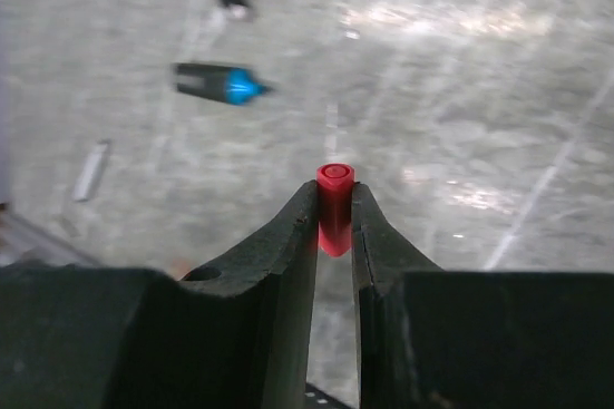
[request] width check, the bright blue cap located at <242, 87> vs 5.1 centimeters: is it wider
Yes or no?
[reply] No.
